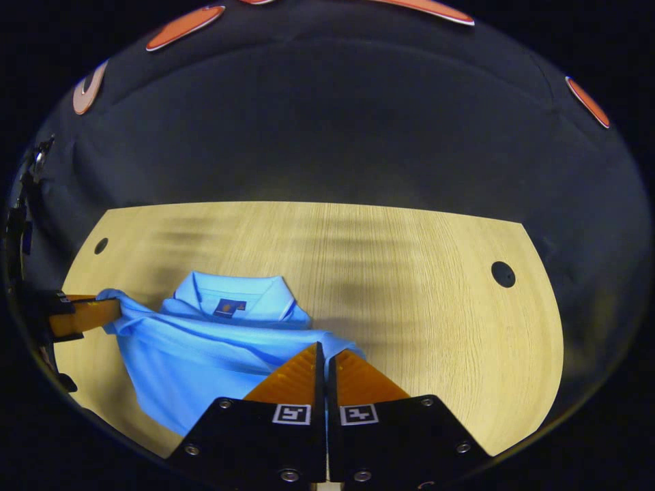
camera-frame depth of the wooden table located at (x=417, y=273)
11.2in
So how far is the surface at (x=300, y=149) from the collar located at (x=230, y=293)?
9.7in
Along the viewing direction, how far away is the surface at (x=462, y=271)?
11.2in
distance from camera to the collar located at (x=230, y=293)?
10.3in
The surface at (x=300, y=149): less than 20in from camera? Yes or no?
Yes
